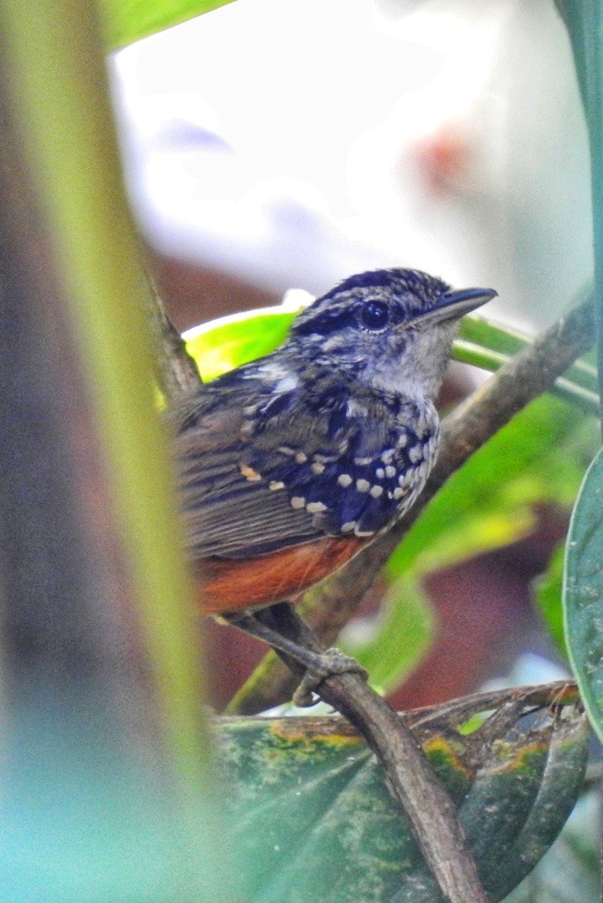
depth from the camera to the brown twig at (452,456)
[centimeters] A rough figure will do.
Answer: 32
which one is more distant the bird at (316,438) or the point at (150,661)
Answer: bird at (316,438)
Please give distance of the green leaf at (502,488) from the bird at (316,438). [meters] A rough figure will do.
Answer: 0.07
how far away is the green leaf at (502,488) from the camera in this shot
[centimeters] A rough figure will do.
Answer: 35
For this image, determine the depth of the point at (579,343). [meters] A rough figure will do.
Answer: 0.30
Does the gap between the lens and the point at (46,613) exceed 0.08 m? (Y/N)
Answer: Y
